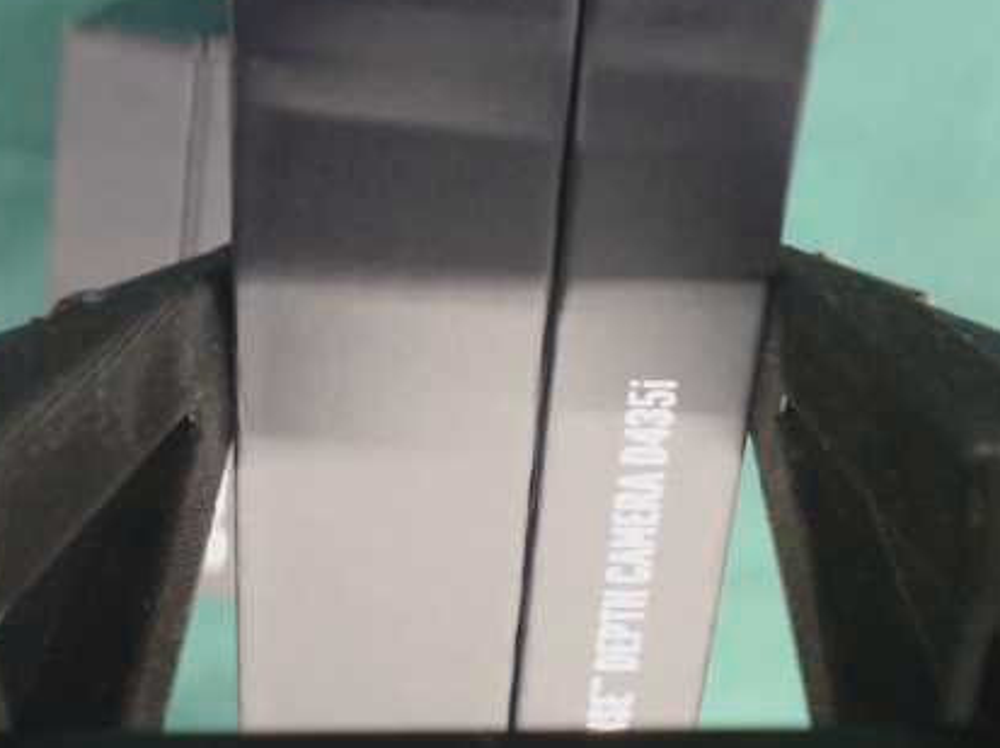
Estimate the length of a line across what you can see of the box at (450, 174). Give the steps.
Physical size ≈ 4.6 cm
Edges: (236, 174), (788, 174)
Size in the image = 788 - 236 = 552 px
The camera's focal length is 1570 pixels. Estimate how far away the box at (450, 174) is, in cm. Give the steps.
Distance = focal length * physical size / size in the image = 1570 * 4.6 / 552 = 13.1 cm
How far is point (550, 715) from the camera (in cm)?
16.3
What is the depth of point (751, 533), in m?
0.487
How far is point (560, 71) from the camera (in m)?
0.124
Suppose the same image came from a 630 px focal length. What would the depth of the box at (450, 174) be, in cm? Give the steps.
Distance = focal length * physical size / size in the image = 630 * 4.6 / 552 = 5.2 cm
